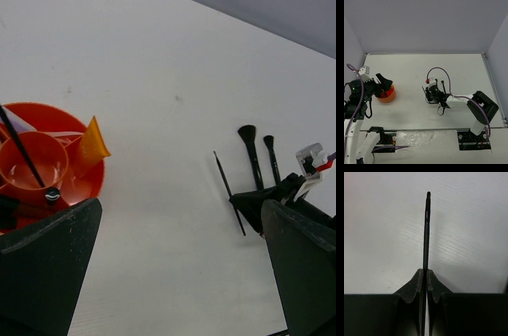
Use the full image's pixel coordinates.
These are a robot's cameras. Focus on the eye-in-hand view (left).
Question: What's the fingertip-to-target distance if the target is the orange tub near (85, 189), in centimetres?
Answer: 25.6

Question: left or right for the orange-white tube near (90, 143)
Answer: left

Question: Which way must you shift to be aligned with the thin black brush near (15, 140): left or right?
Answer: left

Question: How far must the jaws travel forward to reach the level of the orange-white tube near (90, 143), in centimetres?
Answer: 12.5

